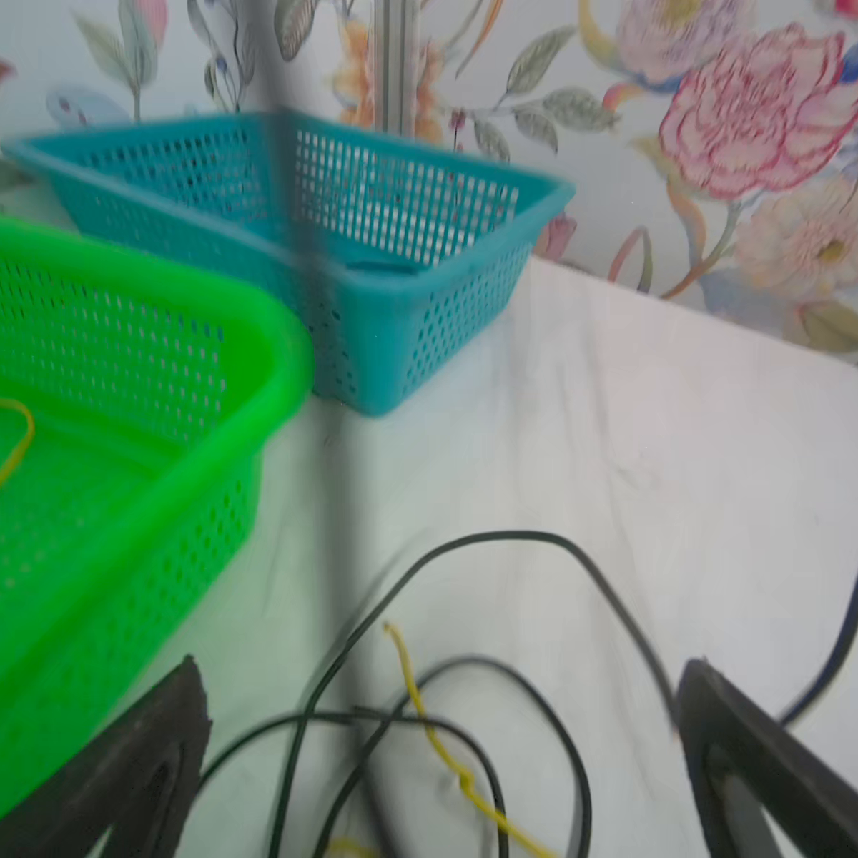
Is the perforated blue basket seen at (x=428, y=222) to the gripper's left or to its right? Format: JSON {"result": "left"}
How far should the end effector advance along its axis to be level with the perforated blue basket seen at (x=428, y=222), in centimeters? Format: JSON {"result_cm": 42.4}
